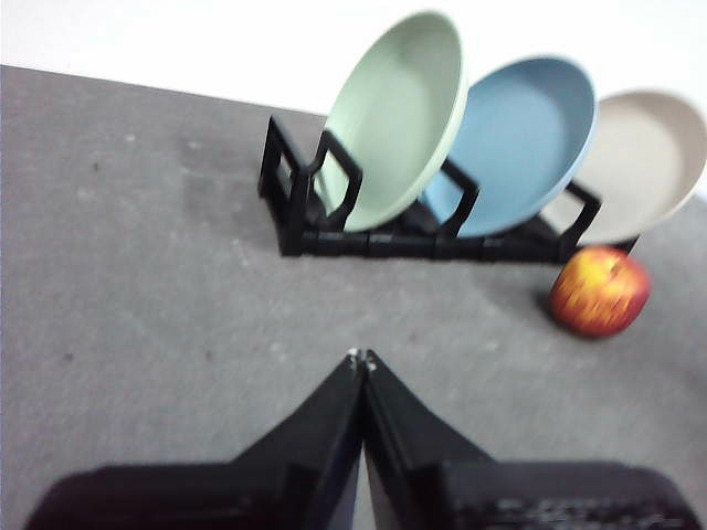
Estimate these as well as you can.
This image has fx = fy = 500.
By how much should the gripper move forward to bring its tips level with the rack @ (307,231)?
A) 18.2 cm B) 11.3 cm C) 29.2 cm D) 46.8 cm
C) 29.2 cm
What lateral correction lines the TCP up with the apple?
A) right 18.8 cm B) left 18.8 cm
A) right 18.8 cm
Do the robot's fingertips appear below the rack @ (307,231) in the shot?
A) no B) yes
B) yes
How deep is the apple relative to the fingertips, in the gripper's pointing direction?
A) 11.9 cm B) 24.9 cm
B) 24.9 cm
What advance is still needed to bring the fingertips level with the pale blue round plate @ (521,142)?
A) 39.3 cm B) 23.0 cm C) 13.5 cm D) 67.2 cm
A) 39.3 cm
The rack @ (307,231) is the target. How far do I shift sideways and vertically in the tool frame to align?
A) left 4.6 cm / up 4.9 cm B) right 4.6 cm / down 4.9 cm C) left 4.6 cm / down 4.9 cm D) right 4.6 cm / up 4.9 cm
C) left 4.6 cm / down 4.9 cm
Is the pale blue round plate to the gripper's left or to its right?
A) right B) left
A) right
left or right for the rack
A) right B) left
B) left
